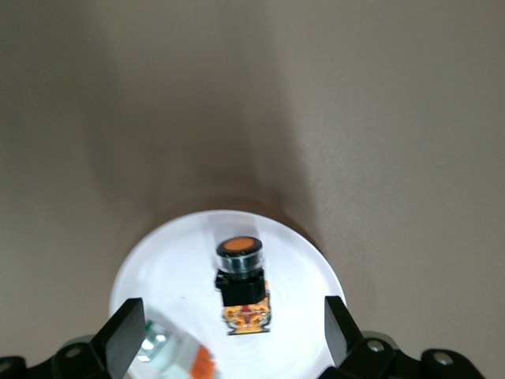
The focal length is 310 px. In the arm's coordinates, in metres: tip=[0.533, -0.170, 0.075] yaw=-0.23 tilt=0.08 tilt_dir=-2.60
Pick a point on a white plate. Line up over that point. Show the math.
White plate: pixel (169, 270)
Where the gripper would land: (241, 267)
Offset right in the image ≈ -0.062 m
Offset up in the image ≈ -0.019 m
Image right, in the arm's axes = (cos(yaw), sin(yaw)) = (cos(-0.23), sin(-0.23)) = (0.974, -0.228)
Image up, in the arm's axes = (-sin(yaw), cos(yaw)) = (0.228, 0.974)
Move = offset right × image right + offset up × image up = -0.062 × (0.974, -0.228) + (-0.019) × (0.228, 0.974) = (-0.065, -0.004) m
Goal = tip + move = (0.533, -0.170) + (-0.065, -0.004) = (0.468, -0.174) m
Length of the move = √((-0.065)² + (-0.004)²) = 0.065 m
Already lined up (within 0.02 m)? 0.065 ≥ 0.02, so no
